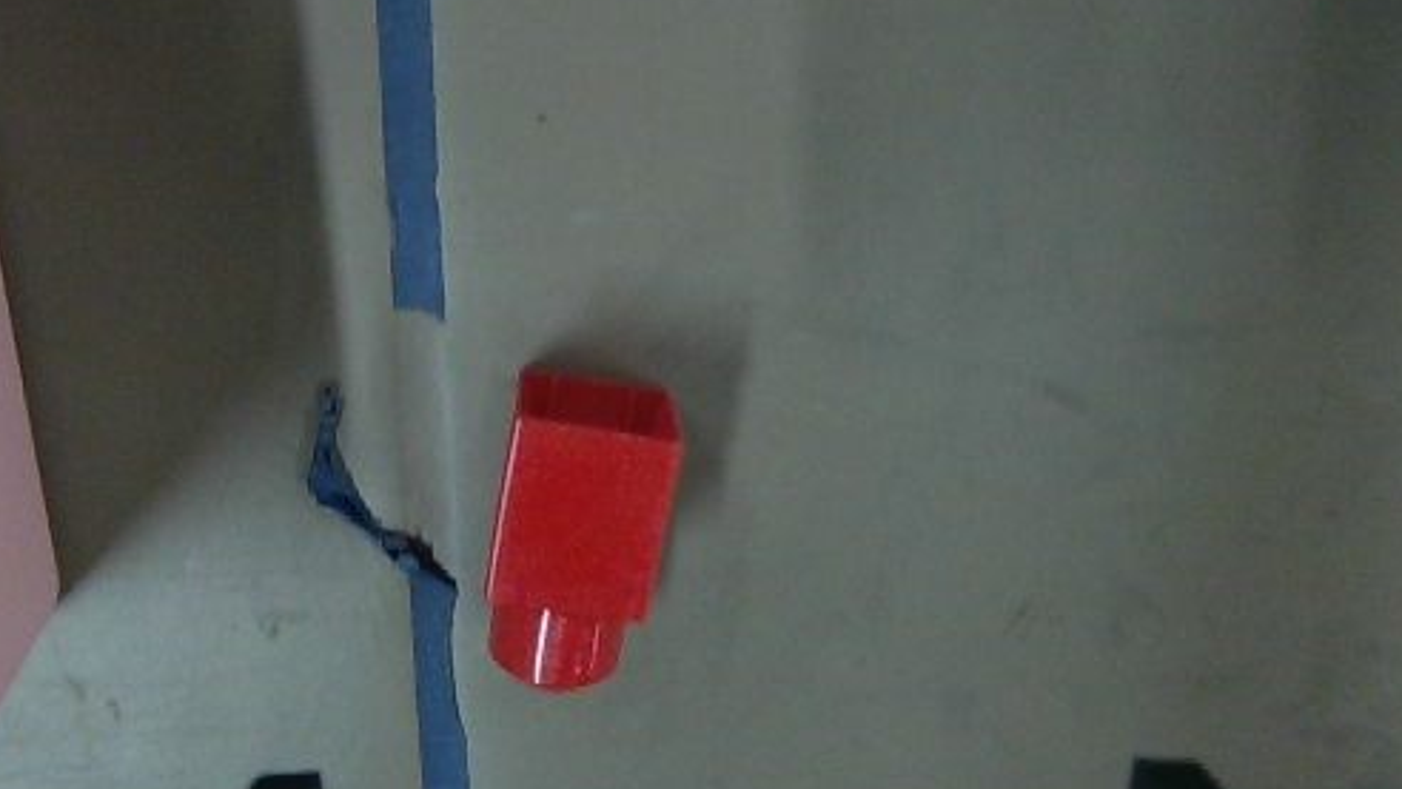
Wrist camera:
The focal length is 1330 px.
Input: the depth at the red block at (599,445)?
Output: I'd estimate 0.238 metres.
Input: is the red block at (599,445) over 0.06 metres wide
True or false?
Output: false
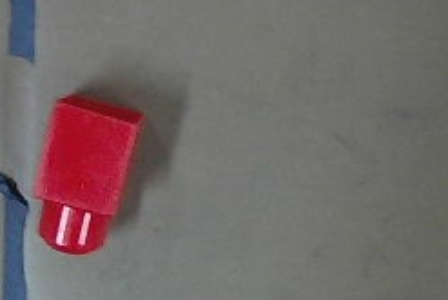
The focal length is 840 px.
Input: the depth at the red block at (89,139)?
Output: I'd estimate 0.309 metres.
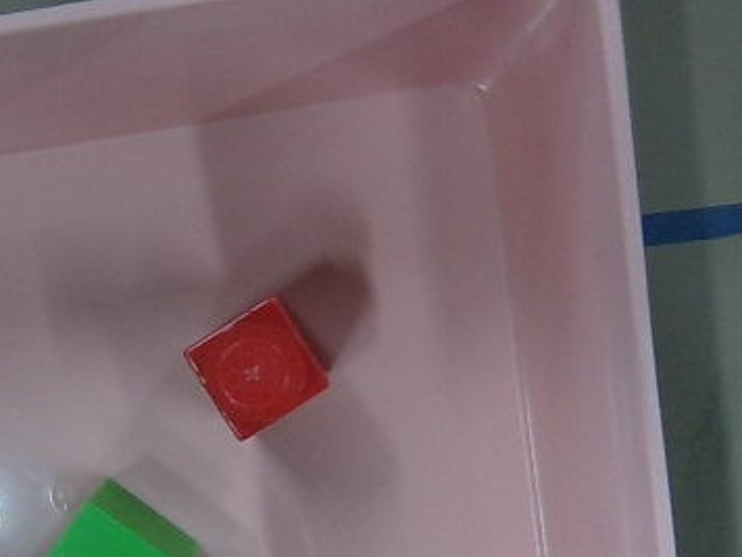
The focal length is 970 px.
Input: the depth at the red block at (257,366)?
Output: I'd estimate 0.283 metres.
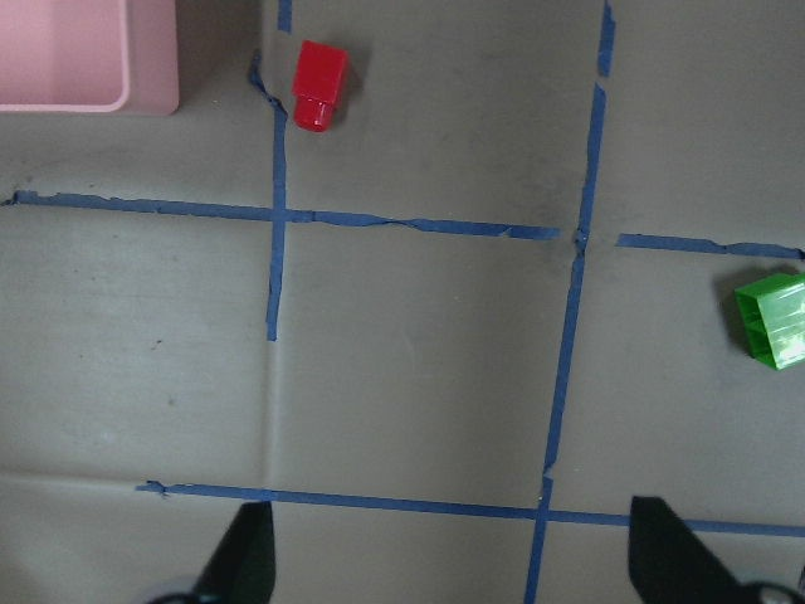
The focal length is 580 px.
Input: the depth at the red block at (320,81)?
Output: I'd estimate 0.408 metres.
